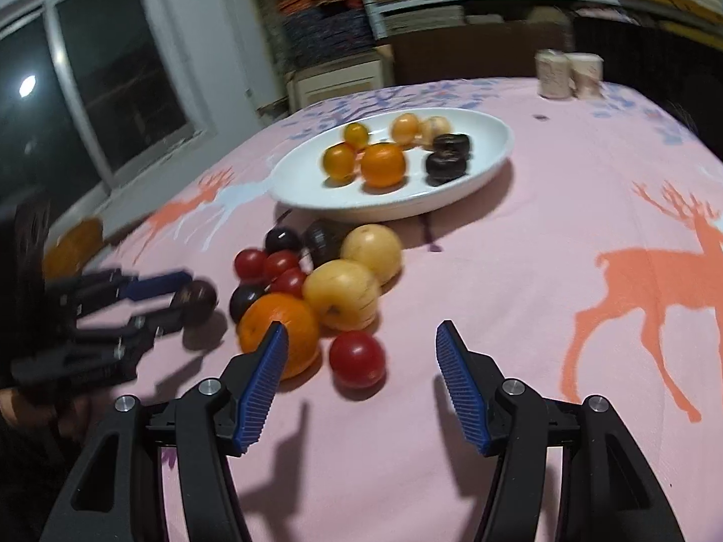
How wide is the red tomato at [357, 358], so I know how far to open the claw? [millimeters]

27 mm.

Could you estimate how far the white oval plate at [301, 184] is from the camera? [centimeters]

33.0 cm.

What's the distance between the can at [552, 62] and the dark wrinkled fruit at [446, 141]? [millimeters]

348 mm.

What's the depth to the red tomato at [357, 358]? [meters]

0.136 m.

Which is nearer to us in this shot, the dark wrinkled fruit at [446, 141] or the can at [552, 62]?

The dark wrinkled fruit.

